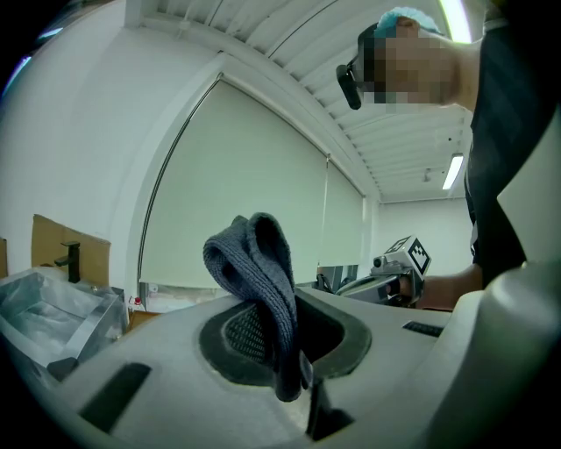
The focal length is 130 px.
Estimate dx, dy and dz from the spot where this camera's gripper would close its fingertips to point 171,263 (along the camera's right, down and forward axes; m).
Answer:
(-0.714, 0.216, 0.591)

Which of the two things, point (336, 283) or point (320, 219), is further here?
point (336, 283)

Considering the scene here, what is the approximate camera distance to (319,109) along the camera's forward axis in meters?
1.435

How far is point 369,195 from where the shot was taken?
2.998 meters

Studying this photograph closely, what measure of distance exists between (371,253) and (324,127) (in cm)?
278.0

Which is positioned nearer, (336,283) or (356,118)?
(356,118)

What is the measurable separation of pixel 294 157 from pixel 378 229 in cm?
313.9

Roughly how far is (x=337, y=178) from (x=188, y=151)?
2.147m

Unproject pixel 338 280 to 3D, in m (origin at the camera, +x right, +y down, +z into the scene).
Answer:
(1.039, 1.022, 2.112)

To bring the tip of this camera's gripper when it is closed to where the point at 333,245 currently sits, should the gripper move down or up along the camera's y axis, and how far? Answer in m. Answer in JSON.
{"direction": "down", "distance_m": 0.295}

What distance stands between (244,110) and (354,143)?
1.906m

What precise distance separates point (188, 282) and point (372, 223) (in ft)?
11.591

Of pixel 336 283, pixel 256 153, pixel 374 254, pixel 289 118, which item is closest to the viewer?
pixel 256 153

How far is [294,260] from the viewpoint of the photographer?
4.527 ft

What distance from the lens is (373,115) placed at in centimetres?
132.2

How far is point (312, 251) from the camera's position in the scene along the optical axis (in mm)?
1584

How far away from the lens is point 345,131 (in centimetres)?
177.2

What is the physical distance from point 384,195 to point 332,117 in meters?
2.911

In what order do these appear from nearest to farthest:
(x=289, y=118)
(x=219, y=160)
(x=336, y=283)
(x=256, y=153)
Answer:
(x=219, y=160)
(x=256, y=153)
(x=289, y=118)
(x=336, y=283)

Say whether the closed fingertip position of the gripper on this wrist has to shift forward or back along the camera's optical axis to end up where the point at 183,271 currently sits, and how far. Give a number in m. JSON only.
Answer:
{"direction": "forward", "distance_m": 0.634}

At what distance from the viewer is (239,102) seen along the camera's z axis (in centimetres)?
104.9

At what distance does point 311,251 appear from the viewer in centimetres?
157.7

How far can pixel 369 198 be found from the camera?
9.786ft

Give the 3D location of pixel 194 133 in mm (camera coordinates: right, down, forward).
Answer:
(-667, -691, 811)

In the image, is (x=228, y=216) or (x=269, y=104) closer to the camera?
(x=228, y=216)

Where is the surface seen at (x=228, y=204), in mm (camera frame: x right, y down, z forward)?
(-399, -136, 984)

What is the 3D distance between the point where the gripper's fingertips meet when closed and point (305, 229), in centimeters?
144.6
